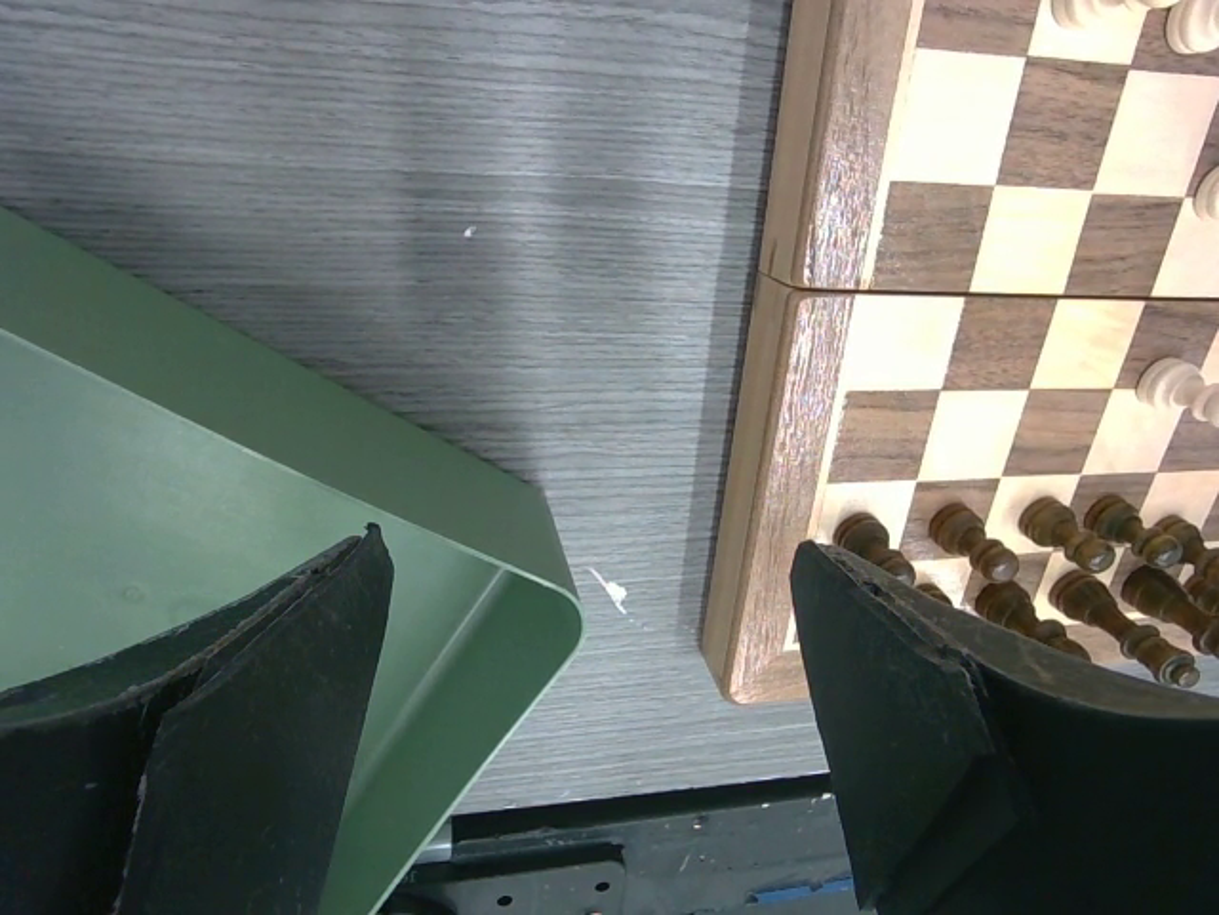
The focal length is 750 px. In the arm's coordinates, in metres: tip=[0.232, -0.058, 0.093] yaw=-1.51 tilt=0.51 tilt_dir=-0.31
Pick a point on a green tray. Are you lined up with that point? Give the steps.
Green tray: pixel (179, 466)
Where the gripper would land: (542, 415)
Error right in the image ≈ -0.102 m
Error up in the image ≈ -0.009 m
Image right, in the arm's axes = (cos(yaw), sin(yaw)) = (cos(-1.51), sin(-1.51)) = (0.061, -0.998)
Image up, in the arm's axes = (-sin(yaw), cos(yaw)) = (0.998, 0.061)
Move = error right × image right + error up × image up = -0.102 × (0.061, -0.998) + (-0.009) × (0.998, 0.061) = (-0.015, 0.101) m
Goal = tip + move = (0.232, -0.058) + (-0.015, 0.101) = (0.217, 0.043) m
Distance to move = √((-0.015)² + 0.101²) = 0.102 m
Lined up (within 0.02 m)? 0.102 ≥ 0.02, so no
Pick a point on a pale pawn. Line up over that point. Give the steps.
Pale pawn: pixel (1170, 386)
Where the gripper would land: (542, 415)
Error right in the image ≈ 0.185 m
Error up in the image ≈ 0.010 m
Image right, in the arm's axes = (cos(yaw), sin(yaw)) = (cos(-1.51), sin(-1.51)) = (0.061, -0.998)
Image up, in the arm's axes = (-sin(yaw), cos(yaw)) = (0.998, 0.061)
Move = error right × image right + error up × image up = 0.185 × (0.061, -0.998) + 0.010 × (0.998, 0.061) = (0.021, -0.184) m
Goal = tip + move = (0.232, -0.058) + (0.021, -0.184) = (0.253, -0.242) m
Distance to move = √(0.021² + (-0.184)²) = 0.185 m
Lined up to begin with (within 0.02 m)? 0.185 ≥ 0.02, so no
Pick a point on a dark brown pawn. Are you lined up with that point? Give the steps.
Dark brown pawn: pixel (1115, 519)
Where the gripper would land: (542, 415)
Error right in the image ≈ 0.184 m
Error up in the image ≈ -0.037 m
Image right, in the arm's axes = (cos(yaw), sin(yaw)) = (cos(-1.51), sin(-1.51)) = (0.061, -0.998)
Image up, in the arm's axes = (-sin(yaw), cos(yaw)) = (0.998, 0.061)
Move = error right × image right + error up × image up = 0.184 × (0.061, -0.998) + (-0.037) × (0.998, 0.061) = (-0.026, -0.186) m
Goal = tip + move = (0.232, -0.058) + (-0.026, -0.186) = (0.206, -0.244) m
Distance to move = √((-0.026)² + (-0.186)²) = 0.188 m
Lined up (within 0.02 m)? 0.188 ≥ 0.02, so no
